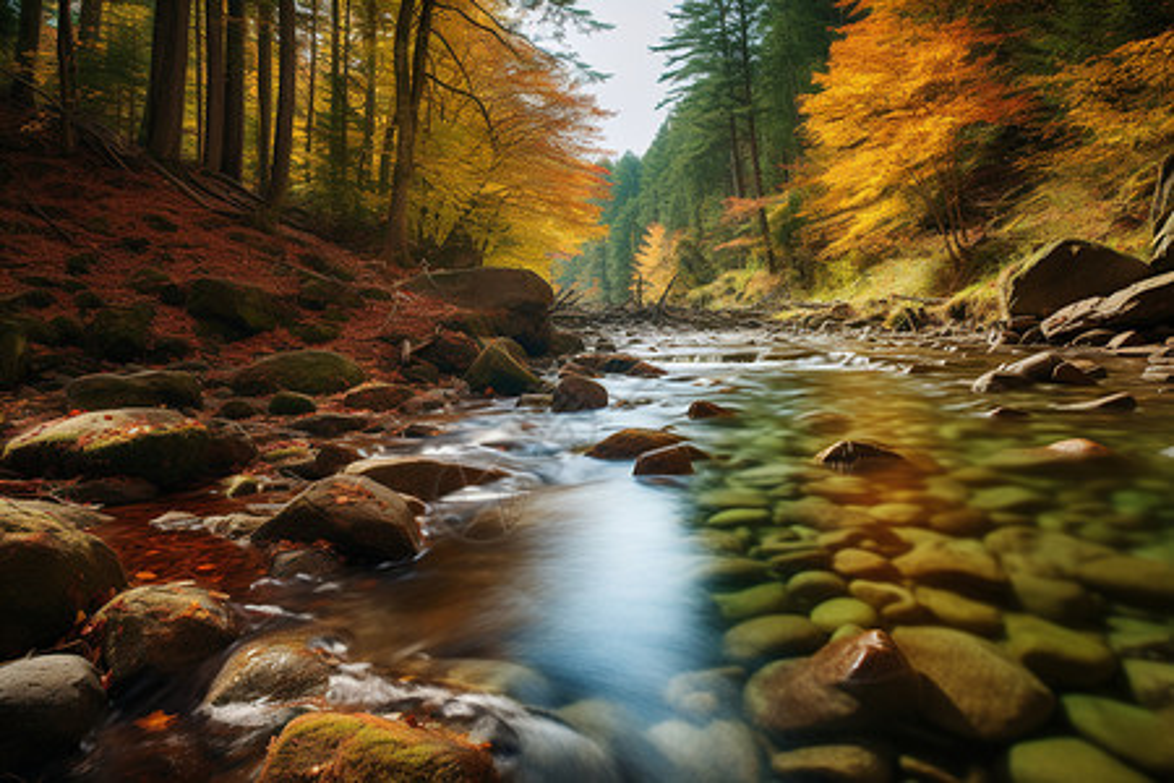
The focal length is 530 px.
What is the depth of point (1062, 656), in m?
1.593
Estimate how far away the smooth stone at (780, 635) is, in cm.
179.1
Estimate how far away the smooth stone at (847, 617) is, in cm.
187.5
